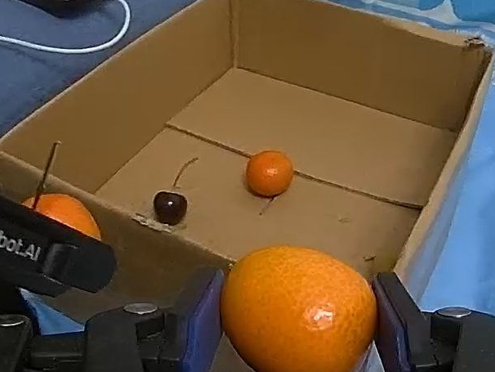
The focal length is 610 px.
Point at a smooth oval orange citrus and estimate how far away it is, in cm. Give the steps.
Location: (297, 313)
Opposite edges: (225, 281), (365, 351)
Size in the image = sqrt((365 - 225)**2 + (351 - 281)**2) = 157 px
True size ~ 3.3 cm
Depth = focal length * true size / size in the image = 610 * 3.3 / 157 = 12.8 cm
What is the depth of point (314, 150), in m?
0.56
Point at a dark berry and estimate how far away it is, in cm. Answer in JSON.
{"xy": [171, 206], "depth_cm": 46.0}
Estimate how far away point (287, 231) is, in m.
0.47
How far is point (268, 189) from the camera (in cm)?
49.8
